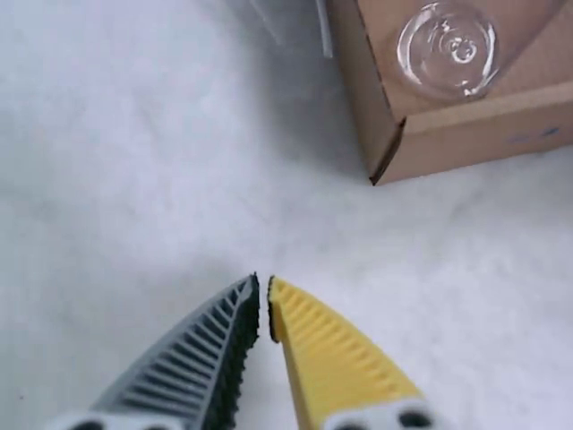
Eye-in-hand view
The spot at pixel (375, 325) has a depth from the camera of 144 millimeters.
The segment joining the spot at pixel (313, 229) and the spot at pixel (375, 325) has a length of 41 millimeters.
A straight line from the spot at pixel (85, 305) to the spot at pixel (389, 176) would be 121 millimeters long.
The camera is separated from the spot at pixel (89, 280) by 154 millimeters.
